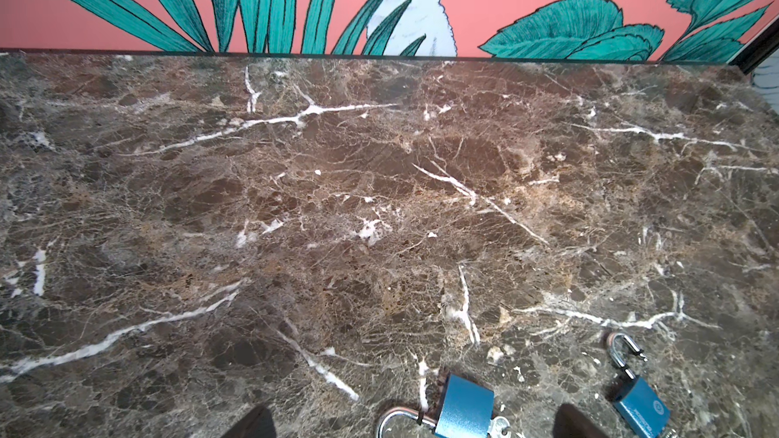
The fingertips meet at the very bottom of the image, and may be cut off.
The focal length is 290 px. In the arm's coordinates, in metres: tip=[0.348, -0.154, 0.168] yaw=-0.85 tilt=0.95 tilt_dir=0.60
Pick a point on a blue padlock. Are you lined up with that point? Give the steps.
Blue padlock: pixel (638, 404)
Spot straight below the gripper: (376, 417)
Offset right in the picture ≈ 0.222 m
Offset up in the picture ≈ 0.006 m
Picture right, in the arm's axes = (cos(yaw), sin(yaw)) = (cos(-0.85), sin(-0.85)) = (0.660, -0.751)
Picture up, in the arm's axes = (-sin(yaw), cos(yaw)) = (0.751, 0.660)
Move = offset right * picture right + offset up * picture up = 0.222 * (0.660, -0.751) + 0.006 * (0.751, 0.660) = (0.151, -0.163) m
New position = tip + move = (0.348, -0.154) + (0.151, -0.163) = (0.499, -0.317) m
Distance to move = sqrt(0.151^2 + (-0.163)^2) = 0.222 m
Lined up (within 0.02 m)? 0.222 >= 0.02, so no
